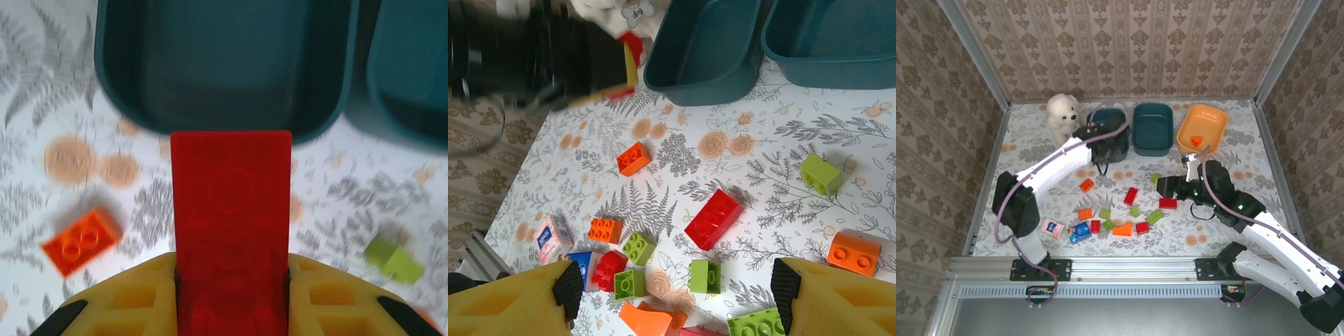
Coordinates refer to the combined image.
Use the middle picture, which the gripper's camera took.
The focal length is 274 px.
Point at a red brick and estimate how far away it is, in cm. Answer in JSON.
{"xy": [715, 218], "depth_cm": 30.1}
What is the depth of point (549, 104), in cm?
20.4
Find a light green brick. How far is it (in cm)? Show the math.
Location: (822, 172)
Endpoints: (804, 160), (838, 187)
Size in the image = √((838 - 804)² + (187 - 160)²) = 43 px
Real size ≈ 4.1 cm
Depth = focal length × real size / size in the image = 274 × 4.1 / 43 = 26.1 cm
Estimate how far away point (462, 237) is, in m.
0.651
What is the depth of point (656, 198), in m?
0.386
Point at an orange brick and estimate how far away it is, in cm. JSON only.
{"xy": [853, 252], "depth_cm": 21.5}
